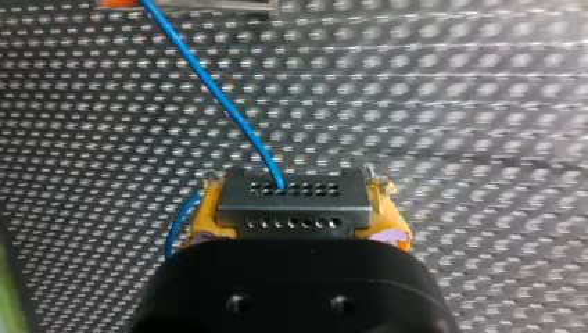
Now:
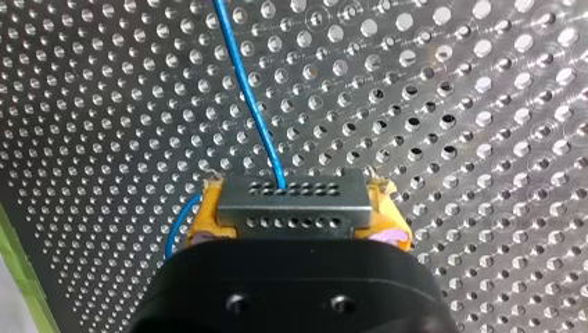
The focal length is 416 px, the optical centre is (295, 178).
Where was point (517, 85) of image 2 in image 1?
hidden
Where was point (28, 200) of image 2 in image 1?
[32, 273]
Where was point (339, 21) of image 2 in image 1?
hidden
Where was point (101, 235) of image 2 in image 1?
[89, 311]
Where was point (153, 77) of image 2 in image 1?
[157, 214]
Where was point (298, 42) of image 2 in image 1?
hidden
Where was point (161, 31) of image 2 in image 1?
[169, 187]
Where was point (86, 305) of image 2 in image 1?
out of view
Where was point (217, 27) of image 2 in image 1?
hidden
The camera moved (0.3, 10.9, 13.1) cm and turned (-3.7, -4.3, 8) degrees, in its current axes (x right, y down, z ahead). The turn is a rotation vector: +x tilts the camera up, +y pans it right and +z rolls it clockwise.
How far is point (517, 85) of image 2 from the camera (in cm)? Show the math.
Same point in image 1: hidden, so can't triangulate
Depth by eye ≈ 25.4 cm
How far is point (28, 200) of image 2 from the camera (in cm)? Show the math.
Same point in image 1: (32, 273)
Lens distortion: small
With the camera's turn undone = (32, 273) rotated by (3.7, 4.3, -8) degrees = (90, 273)
Shift in y = 273 - 200 = 73 px
Pixels from centre = 273 - 178 = 95 px
Depth = (focal length × move down - pixels from centre × move ahead) / shift = (416 × 10.9 - 95 × 13.1) / 73 = (4534.4 - 1244.5) / 73 = 3289.9 / 73 = 45.1 cm
